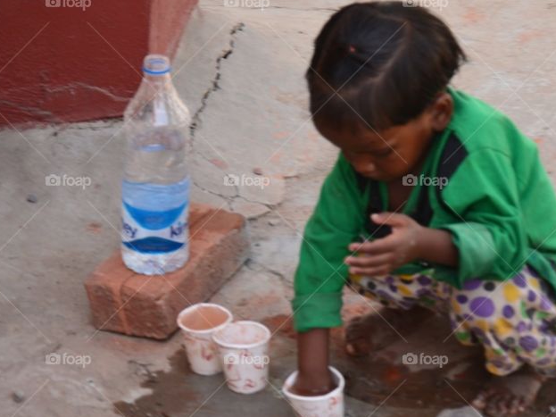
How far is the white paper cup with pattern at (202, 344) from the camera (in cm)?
302.5
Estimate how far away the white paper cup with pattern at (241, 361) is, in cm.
294.1
